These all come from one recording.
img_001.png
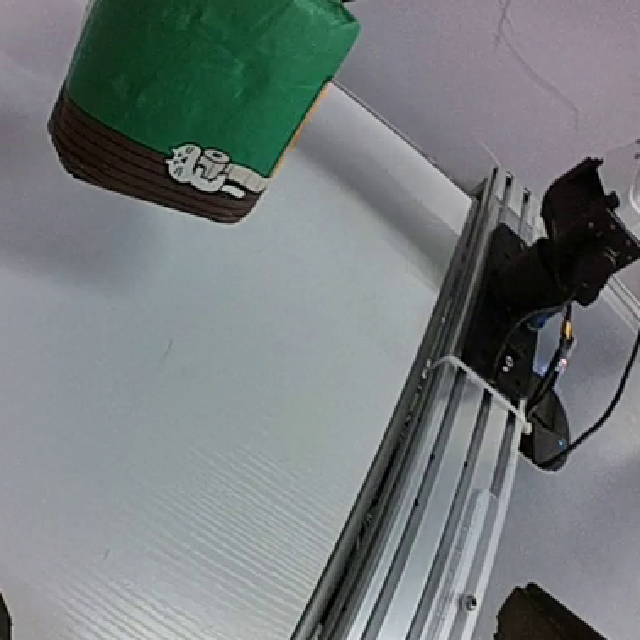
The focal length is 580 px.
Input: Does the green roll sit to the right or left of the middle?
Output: left
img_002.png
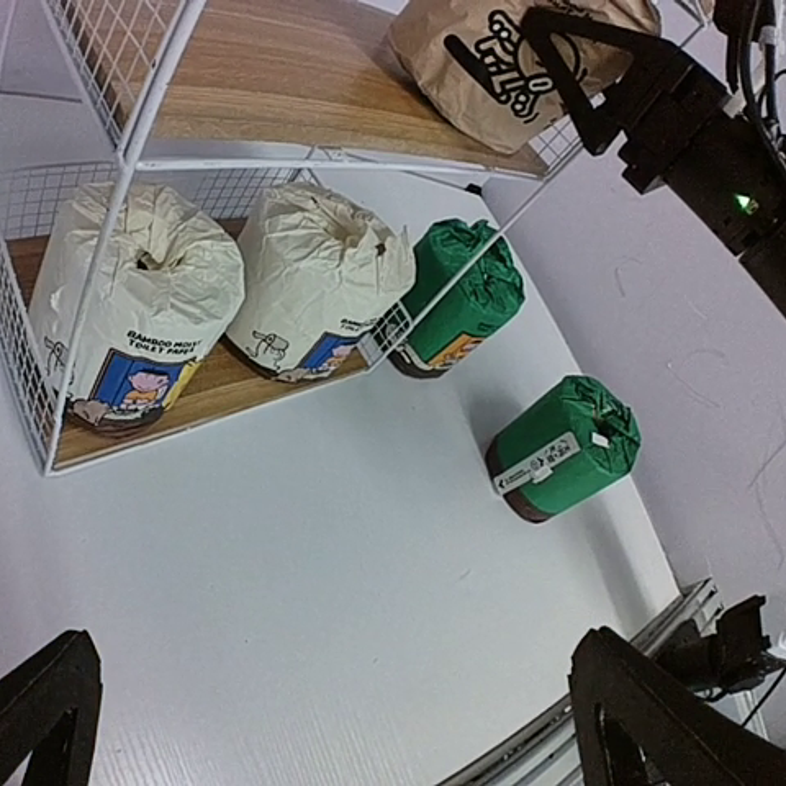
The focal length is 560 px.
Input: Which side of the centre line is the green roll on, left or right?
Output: right
